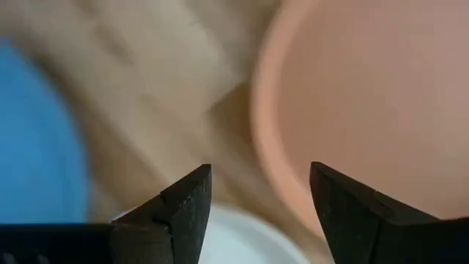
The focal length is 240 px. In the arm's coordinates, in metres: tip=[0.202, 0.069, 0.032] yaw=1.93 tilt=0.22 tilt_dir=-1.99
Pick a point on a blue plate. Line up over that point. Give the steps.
Blue plate: pixel (37, 147)
Spot straight below the gripper: (266, 147)
Offset right in the image ≈ -0.156 m
Offset up in the image ≈ -0.002 m
Image right, in the arm's axes = (cos(yaw), sin(yaw)) = (cos(1.93), sin(1.93)) = (-0.352, 0.936)
Image up, in the arm's axes = (-sin(yaw), cos(yaw)) = (-0.936, -0.352)
Move = offset right · image right + offset up · image up = -0.156 · (-0.352, 0.936) + (-0.002) · (-0.936, -0.352) = (0.057, -0.145) m
New position = tip + move = (0.202, 0.069) + (0.057, -0.145) = (0.259, -0.076) m
Distance to move = √(0.057² + (-0.145)²) = 0.156 m
Lined up to begin with (within 0.02 m)? 0.156 ≥ 0.02, so no
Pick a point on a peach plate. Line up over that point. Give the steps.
Peach plate: pixel (366, 95)
Spot straight below the gripper: (266, 147)
Offset right in the image ≈ 0.058 m
Offset up in the image ≈ 0.034 m
Image right, in the arm's axes = (cos(yaw), sin(yaw)) = (cos(1.93), sin(1.93)) = (-0.352, 0.936)
Image up, in the arm's axes = (-sin(yaw), cos(yaw)) = (-0.936, -0.352)
Move = offset right · image right + offset up · image up = 0.058 · (-0.352, 0.936) + 0.034 · (-0.936, -0.352) = (-0.052, 0.042) m
New position = tip + move = (0.202, 0.069) + (-0.052, 0.042) = (0.150, 0.111) m
Distance to move = √((-0.052)² + 0.042²) = 0.067 m
Lined up to begin with (within 0.02 m)? 0.067 ≥ 0.02, so no
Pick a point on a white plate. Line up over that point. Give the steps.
White plate: pixel (242, 246)
Spot straight below the gripper: (266, 147)
Offset right in the image ≈ -0.014 m
Offset up in the image ≈ -0.069 m
Image right, in the arm's axes = (cos(yaw), sin(yaw)) = (cos(1.93), sin(1.93)) = (-0.352, 0.936)
Image up, in the arm's axes = (-sin(yaw), cos(yaw)) = (-0.936, -0.352)
Move = offset right · image right + offset up · image up = -0.014 · (-0.352, 0.936) + (-0.069) · (-0.936, -0.352) = (0.070, 0.011) m
New position = tip + move = (0.202, 0.069) + (0.070, 0.011) = (0.272, 0.080) m
Distance to move = √(0.070² + 0.011²) = 0.071 m
Lined up to begin with (within 0.02 m)? 0.071 ≥ 0.02, so no
